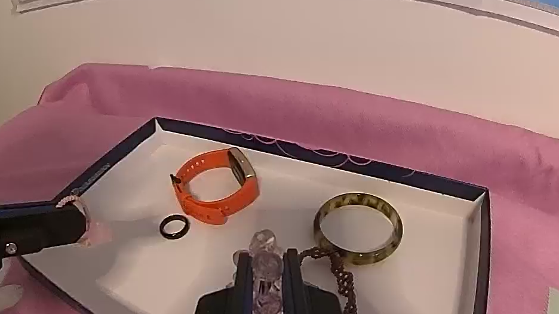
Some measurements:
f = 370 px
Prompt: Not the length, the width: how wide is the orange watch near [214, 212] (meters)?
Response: 0.061 meters

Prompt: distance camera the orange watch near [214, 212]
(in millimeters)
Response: 257 millimeters

